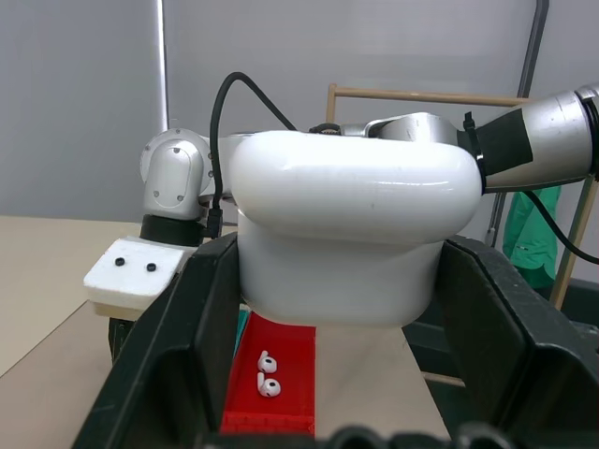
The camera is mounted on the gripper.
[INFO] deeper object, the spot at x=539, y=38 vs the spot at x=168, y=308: the spot at x=539, y=38
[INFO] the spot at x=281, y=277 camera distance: 9 cm
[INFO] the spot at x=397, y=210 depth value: 7 cm
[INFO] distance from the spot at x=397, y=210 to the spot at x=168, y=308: 5 cm
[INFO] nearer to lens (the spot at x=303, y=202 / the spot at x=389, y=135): the spot at x=303, y=202
